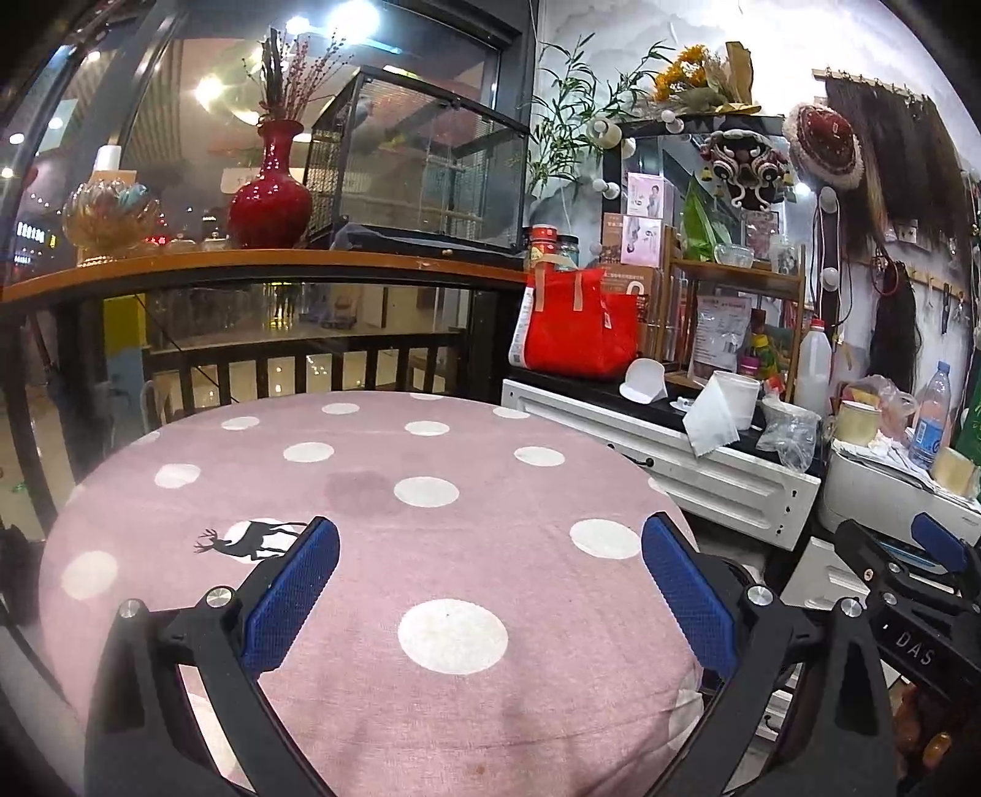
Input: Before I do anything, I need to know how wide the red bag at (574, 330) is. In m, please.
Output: 0.31m
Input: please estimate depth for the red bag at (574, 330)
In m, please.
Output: 0.85m
